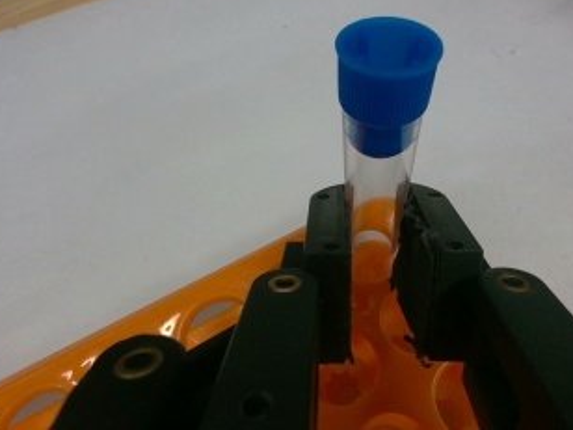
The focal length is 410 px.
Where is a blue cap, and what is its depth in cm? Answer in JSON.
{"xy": [389, 49], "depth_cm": 5.7}
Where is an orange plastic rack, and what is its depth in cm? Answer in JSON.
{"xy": [382, 393], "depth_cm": 8.1}
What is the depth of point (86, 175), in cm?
19.6
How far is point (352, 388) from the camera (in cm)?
8.2
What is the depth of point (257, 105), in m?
0.217
